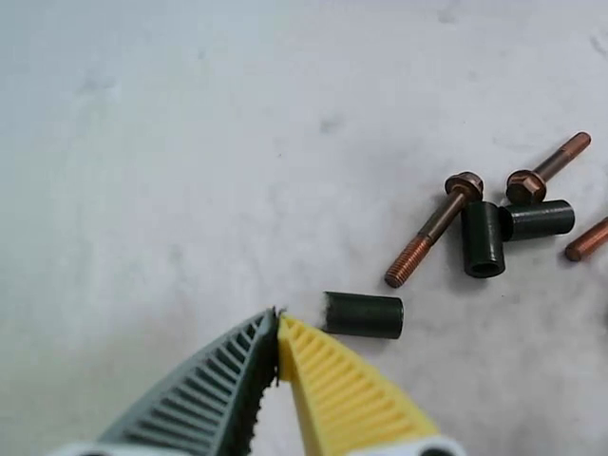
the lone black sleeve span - 33mm
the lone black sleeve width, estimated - 17mm
